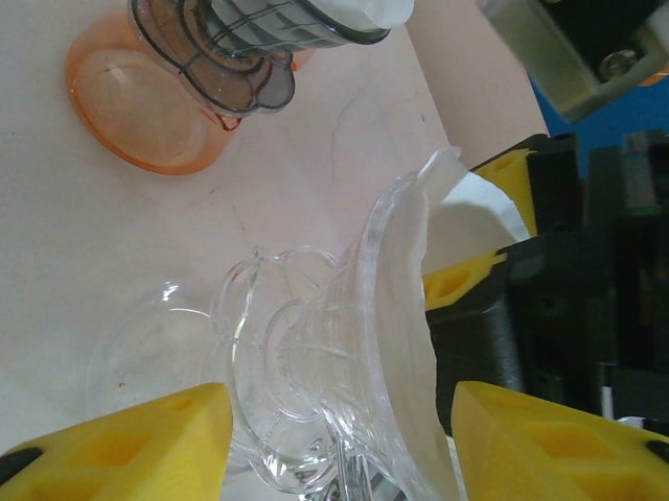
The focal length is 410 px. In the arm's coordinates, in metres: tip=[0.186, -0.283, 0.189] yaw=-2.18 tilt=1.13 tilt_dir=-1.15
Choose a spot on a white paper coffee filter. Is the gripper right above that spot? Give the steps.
White paper coffee filter: pixel (483, 214)
Going straight down, the gripper lands at: (341, 402)
Error right in the picture ≈ 0.044 m
Error up in the picture ≈ 0.059 m
Picture right, in the arm's axes = (cos(yaw), sin(yaw)) = (cos(-2.18), sin(-2.18)) = (-0.572, -0.820)
Picture up, in the arm's axes = (-sin(yaw), cos(yaw)) = (0.820, -0.572)
Move = error right · picture right + error up · picture up = 0.044 · (-0.572, -0.820) + 0.059 · (0.820, -0.572) = (0.023, -0.070) m
Goal = tip + move = (0.186, -0.283) + (0.023, -0.070) = (0.209, -0.353) m
Length of the move = √(0.023² + (-0.070)²) = 0.074 m
Lined up (within 0.02 m)? 0.074 ≥ 0.02, so no
